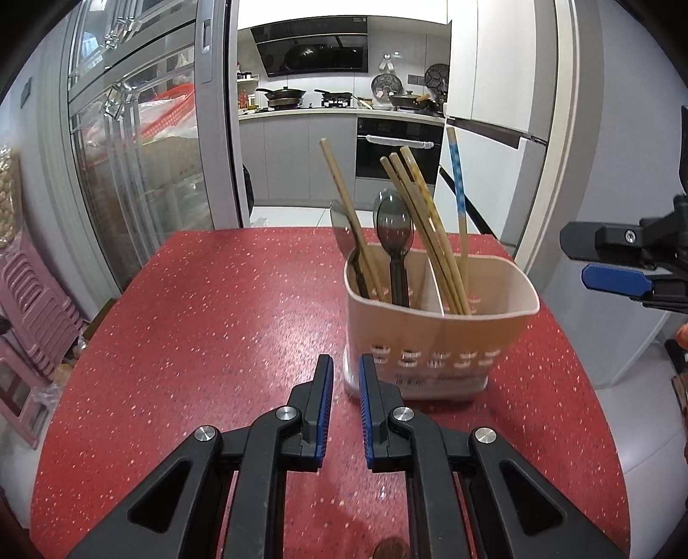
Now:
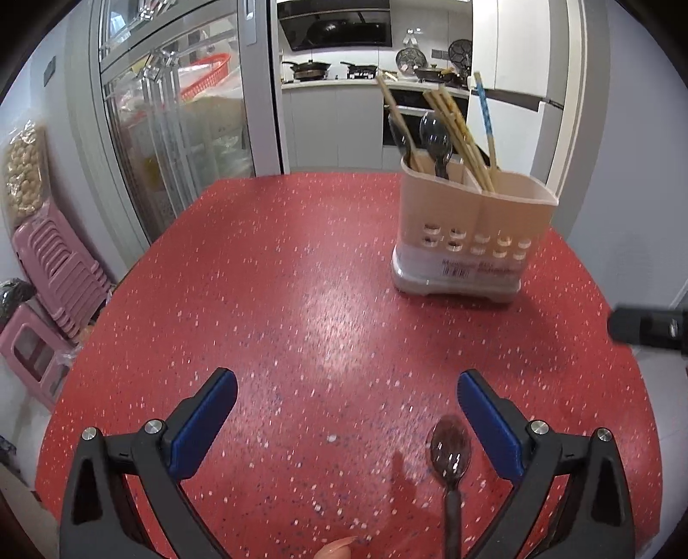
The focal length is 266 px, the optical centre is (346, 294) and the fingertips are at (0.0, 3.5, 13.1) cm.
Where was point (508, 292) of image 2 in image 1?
[471, 392]
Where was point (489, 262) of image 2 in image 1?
[449, 372]
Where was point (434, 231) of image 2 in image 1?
[383, 350]
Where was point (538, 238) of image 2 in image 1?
[509, 341]
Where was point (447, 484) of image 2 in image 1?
out of view
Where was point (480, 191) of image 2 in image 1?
[441, 310]
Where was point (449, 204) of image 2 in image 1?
[401, 327]
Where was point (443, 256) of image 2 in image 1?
[395, 371]
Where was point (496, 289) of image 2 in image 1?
[458, 391]
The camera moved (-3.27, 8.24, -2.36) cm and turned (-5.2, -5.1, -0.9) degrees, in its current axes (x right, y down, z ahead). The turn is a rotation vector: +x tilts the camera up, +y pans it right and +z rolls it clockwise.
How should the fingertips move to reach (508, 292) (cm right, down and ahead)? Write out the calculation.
Same point in image 1: (471, 392)
Lens distortion: too large to triangulate
Estimated depth ≈ 25.4 cm
Right of the camera ≈ 17.7 cm
Down from the camera ≈ -0.2 cm
From the fingertips = (right, down, depth) - fingertips = (17.7, -0.2, 25.4) - (0.0, 3.5, 13.1) = (17.7, -3.7, 12.3) cm
Is that point where the fingertips would close? no
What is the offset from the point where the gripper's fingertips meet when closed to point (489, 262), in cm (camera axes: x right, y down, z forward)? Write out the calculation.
Same point in image 1: (449, 372)
Lens distortion: too large to triangulate
Estimated depth ≈ 23.4 cm
Right of the camera ≈ 14.0 cm
Down from the camera ≈ -3.2 cm
From the fingertips = (right, down, depth) - fingertips = (14.0, -3.2, 23.4) - (0.0, 3.5, 13.1) = (14.0, -6.7, 10.3) cm
Is that point where the fingertips would close? no
